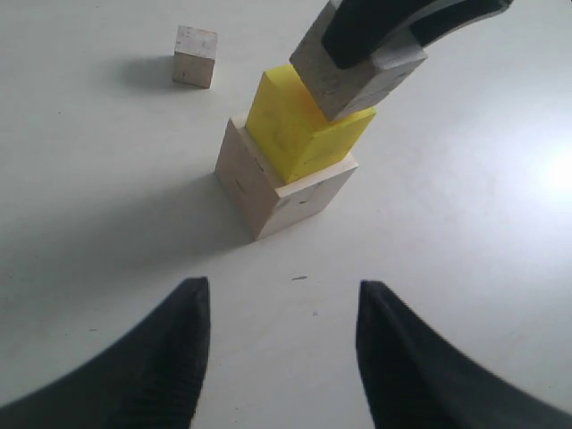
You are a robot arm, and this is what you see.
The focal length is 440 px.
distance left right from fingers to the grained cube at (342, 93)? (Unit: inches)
1.2 inches to the right
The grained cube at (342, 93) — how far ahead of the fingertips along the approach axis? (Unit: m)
about 0.153 metres
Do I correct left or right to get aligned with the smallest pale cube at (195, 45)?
left
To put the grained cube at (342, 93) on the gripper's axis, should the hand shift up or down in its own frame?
up
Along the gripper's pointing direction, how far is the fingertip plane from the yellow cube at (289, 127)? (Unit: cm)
about 18.9 centimetres
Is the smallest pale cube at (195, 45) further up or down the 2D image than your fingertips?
up
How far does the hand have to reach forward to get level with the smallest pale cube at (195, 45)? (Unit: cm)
about 35.0 centimetres
